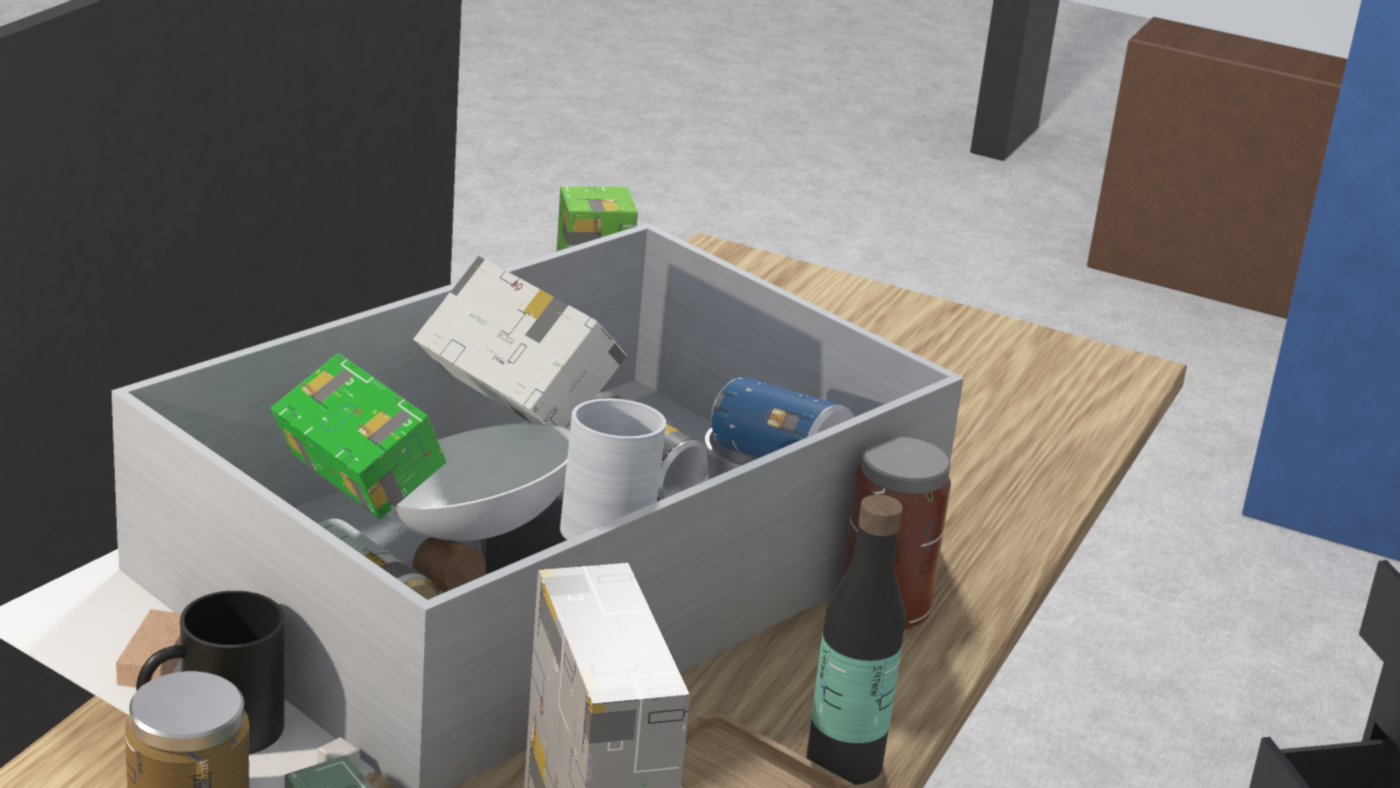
Input: Give me the depth of the mug at (235, 662).
Output: I'd say 5.3 feet.
Input: What depth does the camera see the box at (359, 435) at?
Output: 5.8 feet or so.
Input: Which sits in front relative to the camera, the surface at (750, 255) or the bottle at (860, 652)?
Output: Pretty sure it's the bottle at (860, 652).
